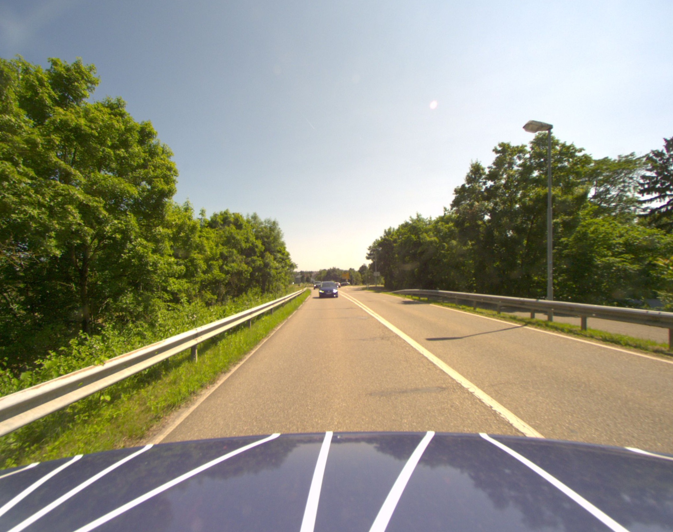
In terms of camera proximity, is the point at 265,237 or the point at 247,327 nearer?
the point at 247,327

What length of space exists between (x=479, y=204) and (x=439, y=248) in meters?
9.39

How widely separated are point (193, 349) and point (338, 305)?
47.6ft

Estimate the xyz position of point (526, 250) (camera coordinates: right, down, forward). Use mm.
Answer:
(13294, -1056, 21403)

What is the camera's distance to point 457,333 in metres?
8.70

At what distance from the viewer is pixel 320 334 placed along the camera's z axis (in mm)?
9313

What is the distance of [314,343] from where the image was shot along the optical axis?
7.91 meters

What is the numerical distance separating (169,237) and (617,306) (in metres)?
18.6

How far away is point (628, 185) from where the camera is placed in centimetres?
4324

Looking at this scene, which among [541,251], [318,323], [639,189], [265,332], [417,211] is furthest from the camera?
[639,189]

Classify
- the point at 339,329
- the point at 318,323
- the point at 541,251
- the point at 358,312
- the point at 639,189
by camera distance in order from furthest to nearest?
the point at 639,189, the point at 541,251, the point at 358,312, the point at 318,323, the point at 339,329

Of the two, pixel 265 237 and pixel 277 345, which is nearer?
pixel 277 345

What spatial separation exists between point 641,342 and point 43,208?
14.1m

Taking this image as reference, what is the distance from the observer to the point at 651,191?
44.9m

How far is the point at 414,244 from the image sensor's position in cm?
3846

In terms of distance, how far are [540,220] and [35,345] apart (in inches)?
1017

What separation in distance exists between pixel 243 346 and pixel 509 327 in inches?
312

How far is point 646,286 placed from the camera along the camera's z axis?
45.6 feet

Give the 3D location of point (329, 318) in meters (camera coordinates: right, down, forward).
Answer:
(-0.32, 2.34, 13.14)

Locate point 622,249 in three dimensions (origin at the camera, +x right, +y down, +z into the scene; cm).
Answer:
(1443, -79, 1556)

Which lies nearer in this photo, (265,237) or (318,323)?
(318,323)

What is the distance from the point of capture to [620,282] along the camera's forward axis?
14391 mm

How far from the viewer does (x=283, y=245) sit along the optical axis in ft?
115
